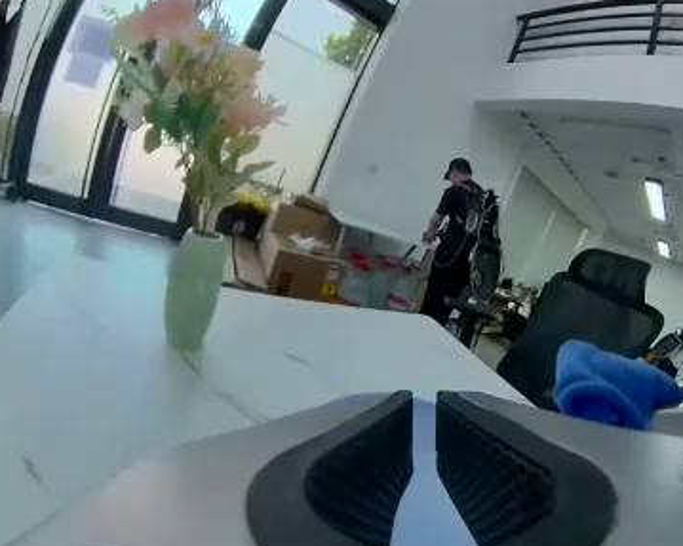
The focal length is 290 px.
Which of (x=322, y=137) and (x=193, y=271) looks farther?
(x=322, y=137)

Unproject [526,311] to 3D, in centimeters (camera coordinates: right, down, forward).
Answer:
(263.7, 60.6, 359.3)

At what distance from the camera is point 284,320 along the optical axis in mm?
457

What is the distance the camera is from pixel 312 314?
0.507 meters

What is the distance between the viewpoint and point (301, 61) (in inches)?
86.94

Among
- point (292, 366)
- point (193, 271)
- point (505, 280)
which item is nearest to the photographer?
point (193, 271)

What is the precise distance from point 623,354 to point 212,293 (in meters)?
1.097

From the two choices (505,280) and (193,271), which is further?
(505,280)

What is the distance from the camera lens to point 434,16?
204.8cm

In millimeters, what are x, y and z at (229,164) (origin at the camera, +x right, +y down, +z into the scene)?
(-107, -97, 260)

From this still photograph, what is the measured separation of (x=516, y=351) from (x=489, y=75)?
2900 mm

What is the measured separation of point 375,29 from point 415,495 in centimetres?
321.7

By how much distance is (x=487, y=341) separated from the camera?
12.002ft

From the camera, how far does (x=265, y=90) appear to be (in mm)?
2222

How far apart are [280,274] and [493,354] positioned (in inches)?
115.04

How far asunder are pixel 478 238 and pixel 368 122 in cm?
140.5

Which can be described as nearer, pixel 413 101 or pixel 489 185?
pixel 413 101

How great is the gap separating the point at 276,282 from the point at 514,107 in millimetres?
2721

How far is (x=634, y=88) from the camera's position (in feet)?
3.642

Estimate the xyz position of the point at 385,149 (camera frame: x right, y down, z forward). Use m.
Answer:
(0.363, -1.130, 2.467)

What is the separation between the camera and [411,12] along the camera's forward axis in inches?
78.80

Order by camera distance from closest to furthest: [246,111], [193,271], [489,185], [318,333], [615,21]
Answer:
[246,111] < [193,271] < [318,333] < [615,21] < [489,185]

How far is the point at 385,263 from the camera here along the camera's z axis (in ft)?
7.757
